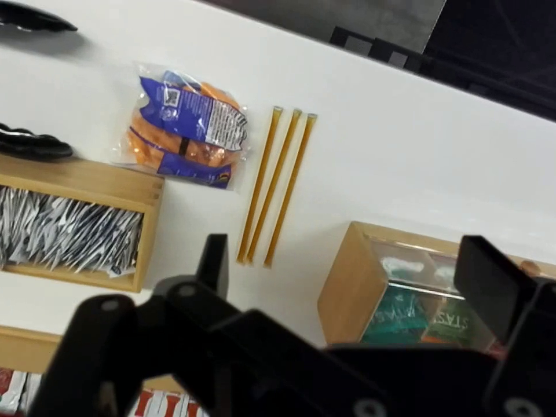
Does the snack bag @ (184, 139) stretch wider than 20 centimeters? True or false? False.
Please tell me the depth of the snack bag @ (184, 139) as seen from the camera. Use a full sentence. The snack bag @ (184, 139) lies at roughly 34.8 centimeters from the camera.
